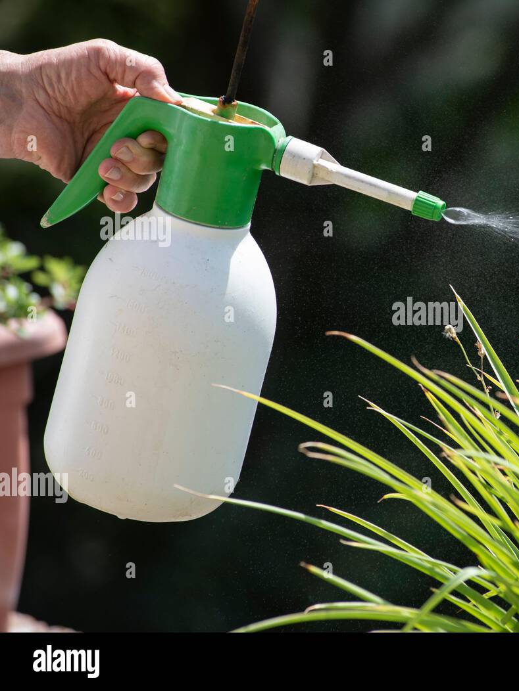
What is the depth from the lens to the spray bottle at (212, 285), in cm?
141.9
